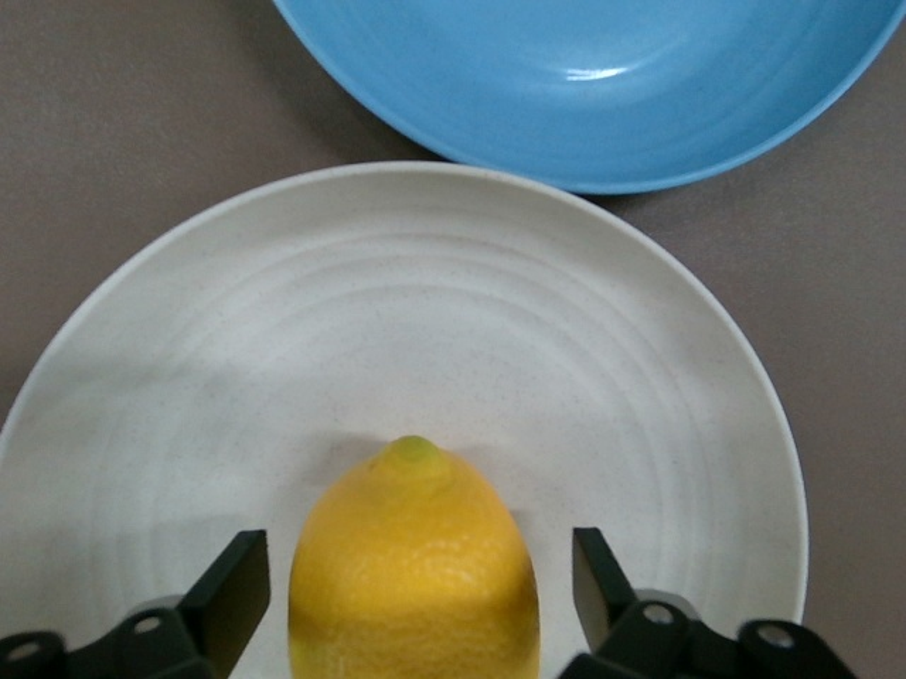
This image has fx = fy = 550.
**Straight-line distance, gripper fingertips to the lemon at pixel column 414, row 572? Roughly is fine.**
0.05 meters.

